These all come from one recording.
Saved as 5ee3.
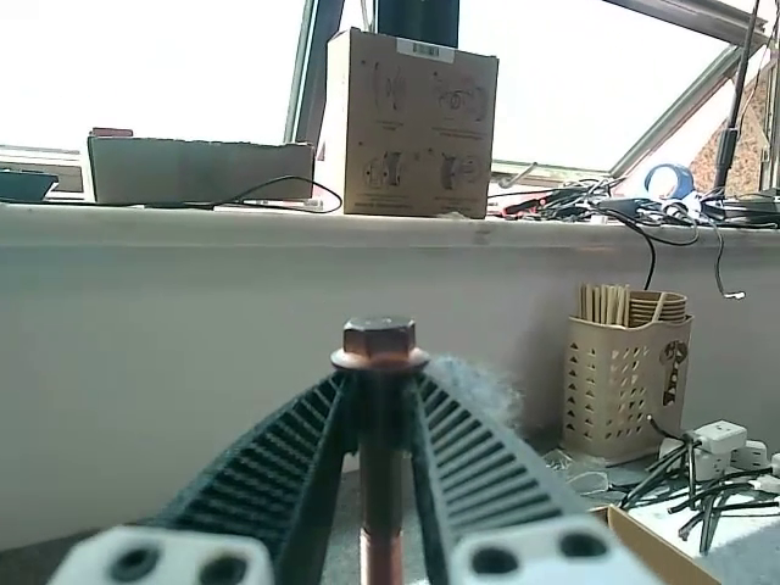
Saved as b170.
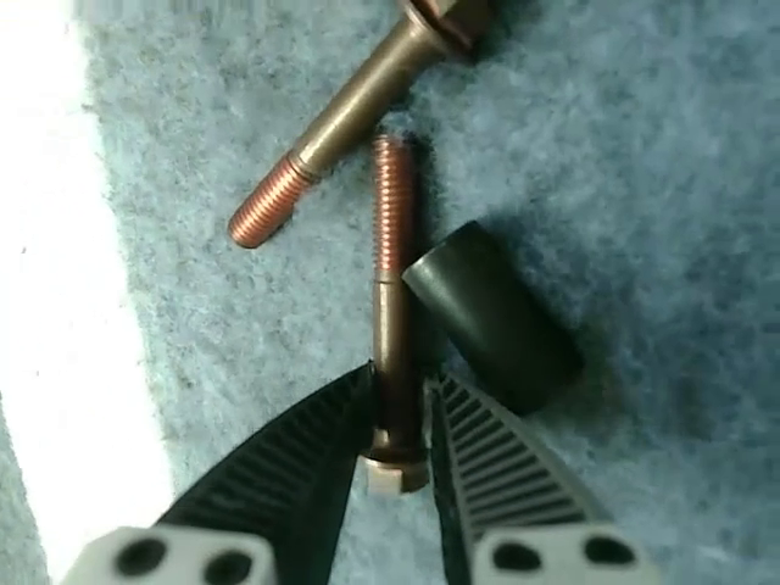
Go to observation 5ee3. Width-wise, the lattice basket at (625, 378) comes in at 14.5 cm.
